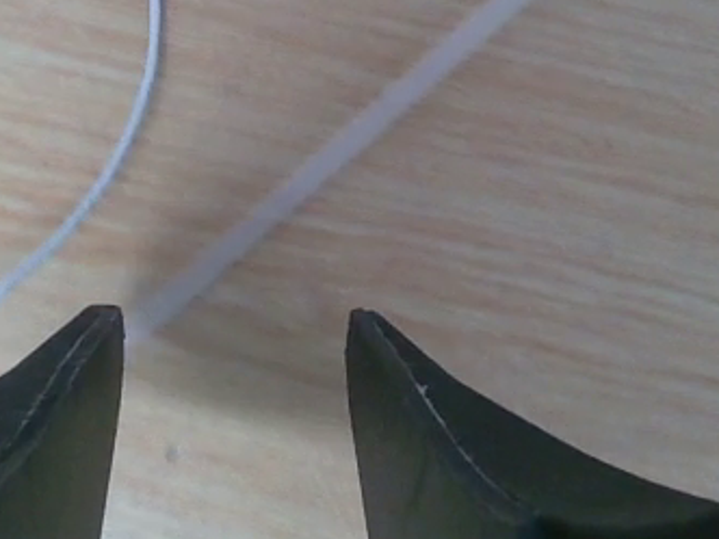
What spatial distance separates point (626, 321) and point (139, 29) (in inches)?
4.11

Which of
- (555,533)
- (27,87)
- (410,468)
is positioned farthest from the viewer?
(27,87)

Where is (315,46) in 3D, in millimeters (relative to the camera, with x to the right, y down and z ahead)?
(-8, -41, 153)

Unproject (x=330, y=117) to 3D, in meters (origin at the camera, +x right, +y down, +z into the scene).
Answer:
(-0.006, -0.028, 0.155)

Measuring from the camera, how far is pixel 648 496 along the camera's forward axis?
7.5 cm

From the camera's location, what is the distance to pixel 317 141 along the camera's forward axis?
155mm

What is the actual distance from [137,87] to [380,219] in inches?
2.00

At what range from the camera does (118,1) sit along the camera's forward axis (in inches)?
5.89

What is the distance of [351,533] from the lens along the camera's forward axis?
16.4 centimetres

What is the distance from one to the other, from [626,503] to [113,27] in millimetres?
120

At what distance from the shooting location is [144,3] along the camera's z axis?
0.150 meters

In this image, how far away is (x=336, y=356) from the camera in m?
0.160

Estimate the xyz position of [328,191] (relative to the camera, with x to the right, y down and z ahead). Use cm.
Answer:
(-0.6, -1.4, 15.7)

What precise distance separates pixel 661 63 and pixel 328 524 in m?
0.105

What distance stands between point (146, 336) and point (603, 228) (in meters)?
0.087

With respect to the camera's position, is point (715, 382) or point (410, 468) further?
point (715, 382)

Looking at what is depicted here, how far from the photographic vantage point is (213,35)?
0.498ft

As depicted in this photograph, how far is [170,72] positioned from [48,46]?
0.023 m

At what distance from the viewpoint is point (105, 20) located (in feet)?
0.492

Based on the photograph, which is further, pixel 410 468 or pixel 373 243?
pixel 373 243

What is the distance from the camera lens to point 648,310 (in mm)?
164

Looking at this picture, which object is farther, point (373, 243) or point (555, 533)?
point (373, 243)

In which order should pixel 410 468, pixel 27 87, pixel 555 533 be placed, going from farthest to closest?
pixel 27 87 → pixel 410 468 → pixel 555 533
